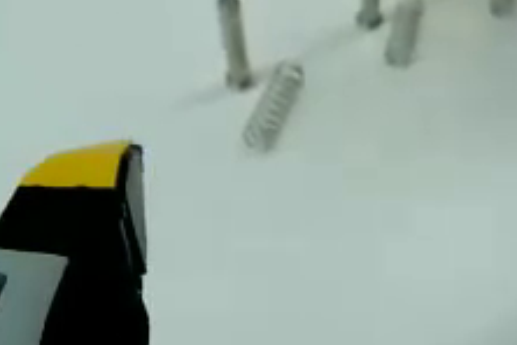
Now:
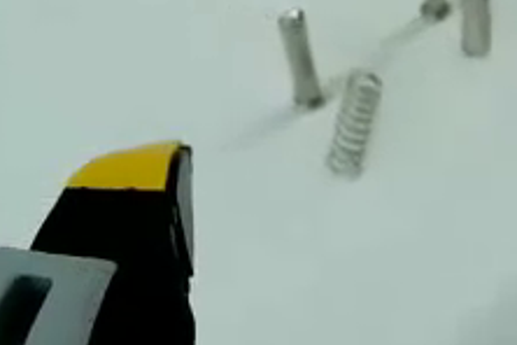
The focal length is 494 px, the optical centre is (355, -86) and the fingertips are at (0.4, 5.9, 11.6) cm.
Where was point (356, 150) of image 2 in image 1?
[272, 129]
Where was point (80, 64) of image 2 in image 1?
[46, 26]
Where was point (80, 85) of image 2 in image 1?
[43, 45]
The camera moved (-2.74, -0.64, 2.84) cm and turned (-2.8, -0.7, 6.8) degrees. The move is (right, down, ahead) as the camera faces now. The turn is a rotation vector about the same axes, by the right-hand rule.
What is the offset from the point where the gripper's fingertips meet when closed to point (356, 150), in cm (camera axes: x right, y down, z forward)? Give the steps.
Same point in image 1: (272, 129)
Lens distortion: too large to triangulate
Estimated depth ~ 20.5 cm
Right of the camera ~ 0.1 cm
Down from the camera ~ 10.6 cm
From the fingertips = (right, down, depth) - fingertips = (0.1, 10.6, 20.5) - (0.4, 5.9, 11.6) = (-0.3, 4.7, 8.9) cm
Between the fingers? no
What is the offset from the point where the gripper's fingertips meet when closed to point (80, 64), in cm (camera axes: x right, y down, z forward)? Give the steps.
Same point in image 1: (46, 26)
Lens distortion: too large to triangulate
Estimated depth ~ 26.1 cm
Right of the camera ~ -17.0 cm
Down from the camera ~ 9.2 cm
From the fingertips = (right, down, depth) - fingertips = (-17.0, 9.2, 26.1) - (0.4, 5.9, 11.6) = (-17.4, 3.3, 14.5) cm
Between the fingers? no
